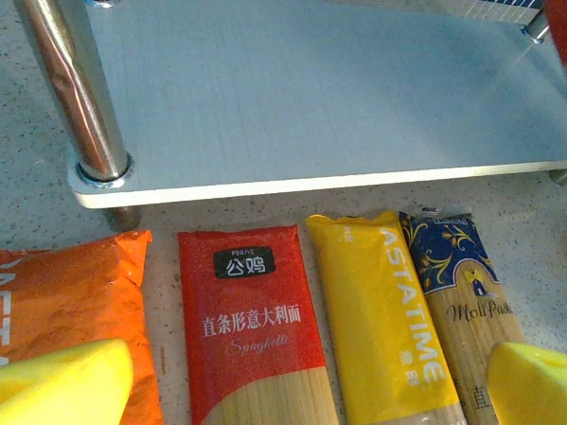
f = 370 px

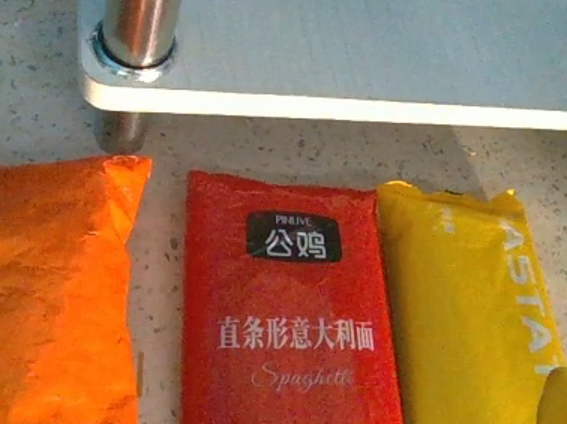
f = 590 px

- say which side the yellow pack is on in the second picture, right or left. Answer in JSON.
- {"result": "right"}
